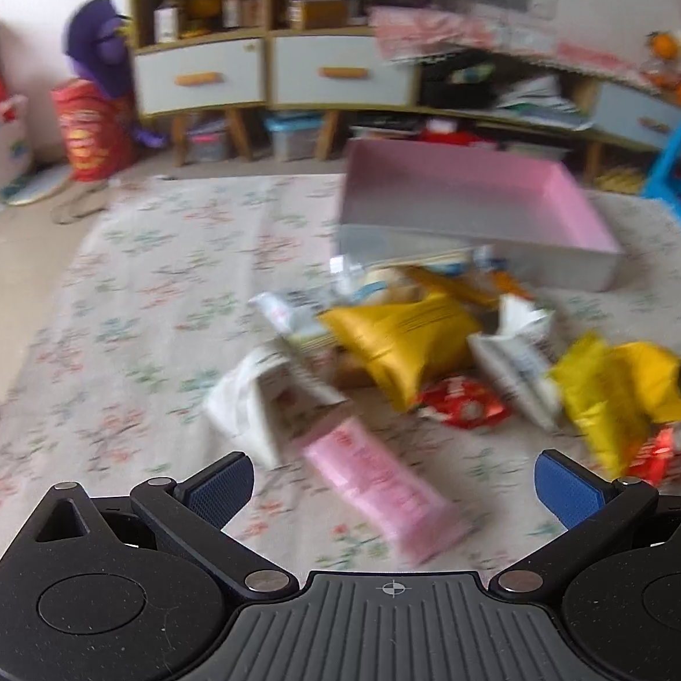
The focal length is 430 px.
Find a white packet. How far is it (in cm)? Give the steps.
Position in the image: (270, 404)
Opposite edges: (239, 364), (309, 444)
Size in pixels = √((309 - 239)² + (444 - 364)²) = 106 px
Actual size ≈ 6.0 cm
Depth = focal length × actual size / size in pixels = 430 × 6.0 / 106 = 24.3 cm
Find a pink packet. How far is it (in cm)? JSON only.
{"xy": [412, 513], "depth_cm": 20.4}
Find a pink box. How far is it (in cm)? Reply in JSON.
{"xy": [412, 197], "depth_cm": 45.0}
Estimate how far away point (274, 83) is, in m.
0.958
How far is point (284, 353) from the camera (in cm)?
23.5
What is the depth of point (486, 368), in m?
0.270
